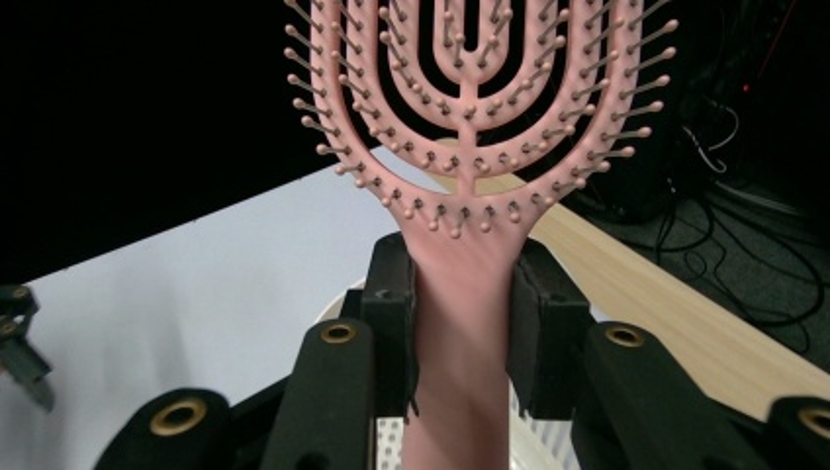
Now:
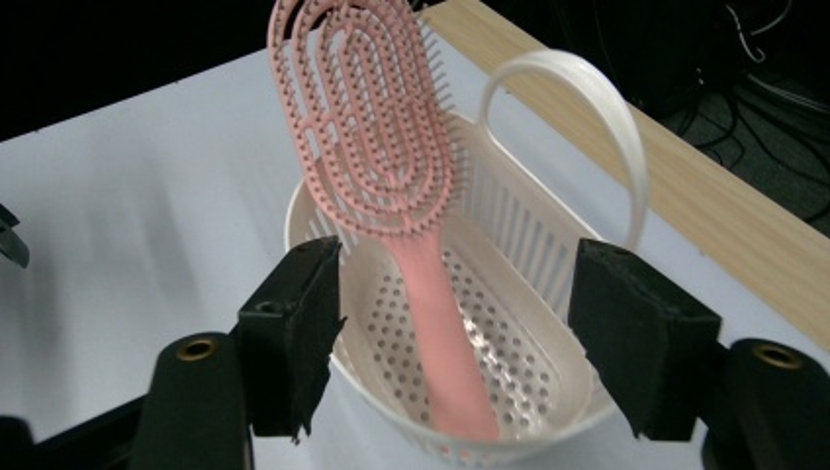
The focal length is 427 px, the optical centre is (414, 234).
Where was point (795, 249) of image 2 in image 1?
[763, 362]
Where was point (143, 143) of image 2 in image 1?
[161, 277]
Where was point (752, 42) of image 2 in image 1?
[712, 155]
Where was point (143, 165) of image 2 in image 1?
[160, 298]
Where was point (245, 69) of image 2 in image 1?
[256, 207]
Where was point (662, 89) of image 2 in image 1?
[638, 197]
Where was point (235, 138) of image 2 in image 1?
[245, 270]
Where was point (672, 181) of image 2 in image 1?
[642, 299]
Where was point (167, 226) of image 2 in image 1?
[177, 357]
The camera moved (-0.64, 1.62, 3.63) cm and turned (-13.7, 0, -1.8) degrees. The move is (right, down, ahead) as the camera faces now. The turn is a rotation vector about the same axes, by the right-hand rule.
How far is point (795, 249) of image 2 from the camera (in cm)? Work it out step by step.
In image 1: (763, 362)
Lens distortion: small
Without the rotation = (763, 362) rotated by (13.7, 0, 1.8) degrees = (745, 267)
Disparity in x = 745 − 795 = -50 px
Pixels from centre = 745 − 414 = 331 px
Depth = (focal length × move right − pixels from centre × move ahead) / disparity = (427 × (-0.64) − 331 × 3.63) / (-50) = (-273.28 − 1201.53) / (-50) = -1474.81 / (-50) = 29.5 cm
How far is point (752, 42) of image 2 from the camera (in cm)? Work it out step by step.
In image 1: (712, 155)
Lens distortion: small
Without the rotation = (712, 155) rotated by (13.7, 0, 1.8) degrees = (739, 53)
Disparity in x = 739 − 752 = -13 px
Pixels from centre = 739 − 414 = 325 px
Depth = (focal length × move right − pixels from centre × move ahead) / disparity = (427 × (-0.64) − 325 × 3.63) / (-13) = (-273.28 − 1179.75) / (-13) = -1453.03 / (-13) = 111.8 cm
